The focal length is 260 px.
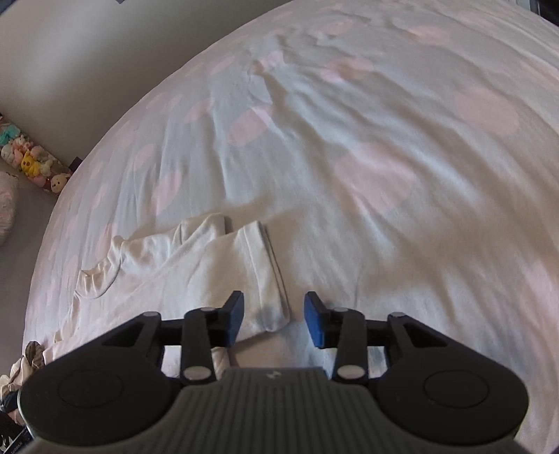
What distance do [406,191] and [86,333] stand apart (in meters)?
0.438

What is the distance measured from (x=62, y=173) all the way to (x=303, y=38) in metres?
2.080

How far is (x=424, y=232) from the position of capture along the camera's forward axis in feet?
0.533

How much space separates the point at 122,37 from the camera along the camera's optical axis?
1053mm

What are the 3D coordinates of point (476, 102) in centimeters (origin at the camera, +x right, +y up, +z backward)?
(20.1, 13.2, -17.7)

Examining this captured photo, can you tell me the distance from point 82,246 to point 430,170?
1.913ft

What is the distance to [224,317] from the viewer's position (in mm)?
96

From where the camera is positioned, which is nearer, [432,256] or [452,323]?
[452,323]

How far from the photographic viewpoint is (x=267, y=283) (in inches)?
7.71

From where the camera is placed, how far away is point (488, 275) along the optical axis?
0.127 metres

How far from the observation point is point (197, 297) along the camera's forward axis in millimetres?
218

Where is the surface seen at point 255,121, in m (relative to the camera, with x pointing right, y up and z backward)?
(-0.026, 0.147, -0.316)

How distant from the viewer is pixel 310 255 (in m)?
0.199

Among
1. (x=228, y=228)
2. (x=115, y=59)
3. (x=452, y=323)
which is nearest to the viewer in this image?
(x=452, y=323)

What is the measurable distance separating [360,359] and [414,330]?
0.030m

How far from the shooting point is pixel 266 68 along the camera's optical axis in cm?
38.3

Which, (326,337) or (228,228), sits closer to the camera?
(326,337)
